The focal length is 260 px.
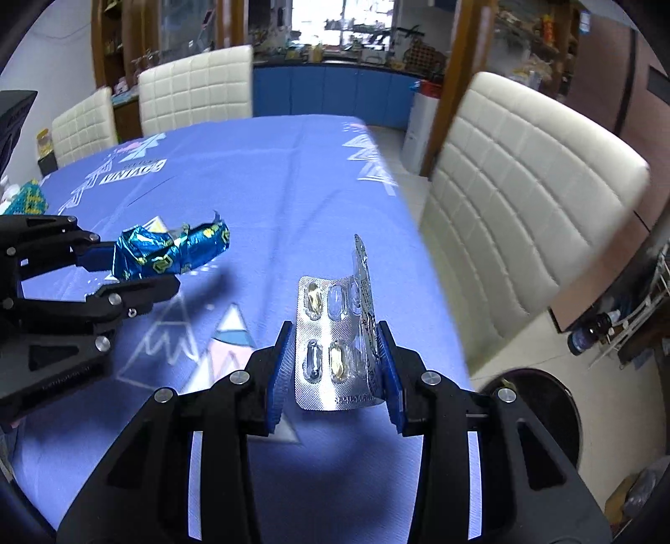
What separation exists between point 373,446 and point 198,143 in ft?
1.751

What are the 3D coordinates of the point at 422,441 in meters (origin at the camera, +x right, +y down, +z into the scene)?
(0.056, 0.110, 0.131)

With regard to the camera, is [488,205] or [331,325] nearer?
[331,325]

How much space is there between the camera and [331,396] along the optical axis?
105 millimetres

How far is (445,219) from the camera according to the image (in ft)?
1.631

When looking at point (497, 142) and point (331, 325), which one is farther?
point (497, 142)

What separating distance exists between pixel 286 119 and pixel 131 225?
398 millimetres

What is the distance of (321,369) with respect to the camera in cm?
11.1

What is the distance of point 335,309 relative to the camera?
13.0cm

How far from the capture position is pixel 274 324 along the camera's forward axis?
0.183 metres

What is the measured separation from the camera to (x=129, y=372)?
139 millimetres

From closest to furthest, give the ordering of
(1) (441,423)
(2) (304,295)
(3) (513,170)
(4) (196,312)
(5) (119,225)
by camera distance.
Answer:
(1) (441,423)
(2) (304,295)
(4) (196,312)
(5) (119,225)
(3) (513,170)

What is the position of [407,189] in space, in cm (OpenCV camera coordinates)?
(53.7, -58.0, 178.9)

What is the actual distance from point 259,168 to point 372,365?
1.026 ft

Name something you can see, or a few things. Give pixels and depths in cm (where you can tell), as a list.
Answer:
- bent silver pill blister pack (335, 334): 12.1 cm
- dark round bin (540, 414)

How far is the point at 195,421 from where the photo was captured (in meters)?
0.061

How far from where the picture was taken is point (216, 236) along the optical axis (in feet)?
0.474

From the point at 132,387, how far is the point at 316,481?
145mm
